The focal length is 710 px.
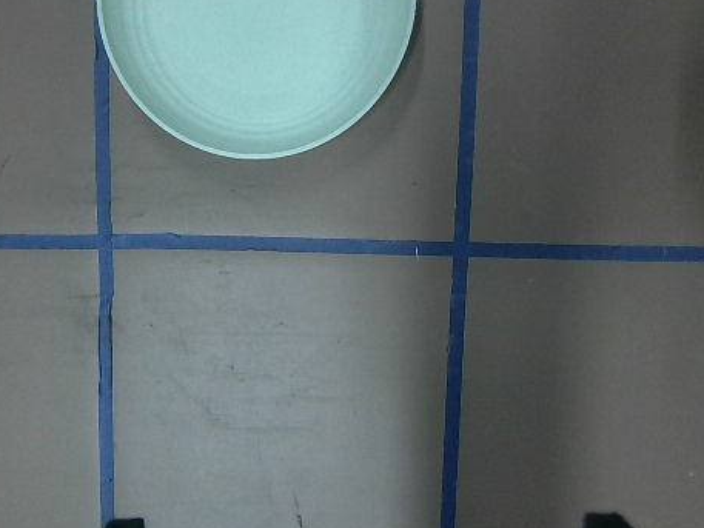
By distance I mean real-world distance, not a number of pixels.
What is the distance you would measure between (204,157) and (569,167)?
24.0 centimetres

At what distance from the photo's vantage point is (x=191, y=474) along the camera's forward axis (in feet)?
1.63

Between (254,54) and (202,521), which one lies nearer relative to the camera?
(254,54)

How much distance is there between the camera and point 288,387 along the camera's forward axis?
491mm

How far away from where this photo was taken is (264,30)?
0.46 metres

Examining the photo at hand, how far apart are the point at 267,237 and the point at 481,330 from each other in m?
0.16

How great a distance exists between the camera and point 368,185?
476 mm

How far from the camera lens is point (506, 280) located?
48.1 centimetres

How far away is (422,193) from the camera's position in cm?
47.6

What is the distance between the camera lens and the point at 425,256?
48.0 cm

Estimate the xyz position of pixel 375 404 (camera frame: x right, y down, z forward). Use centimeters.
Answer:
(1.6, 9.6, 49.1)

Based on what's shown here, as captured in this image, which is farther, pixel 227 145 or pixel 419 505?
pixel 419 505

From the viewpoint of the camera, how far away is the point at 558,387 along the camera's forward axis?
1.599 ft

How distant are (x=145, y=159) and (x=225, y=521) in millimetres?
261

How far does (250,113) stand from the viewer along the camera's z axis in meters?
0.47

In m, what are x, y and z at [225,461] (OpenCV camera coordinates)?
(-0.089, 0.139, 0.496)

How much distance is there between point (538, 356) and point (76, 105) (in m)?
0.35

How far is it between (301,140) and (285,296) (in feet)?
0.35

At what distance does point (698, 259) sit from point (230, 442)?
13.23 inches

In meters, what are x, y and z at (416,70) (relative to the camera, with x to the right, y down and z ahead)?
(0.042, -0.126, 0.467)
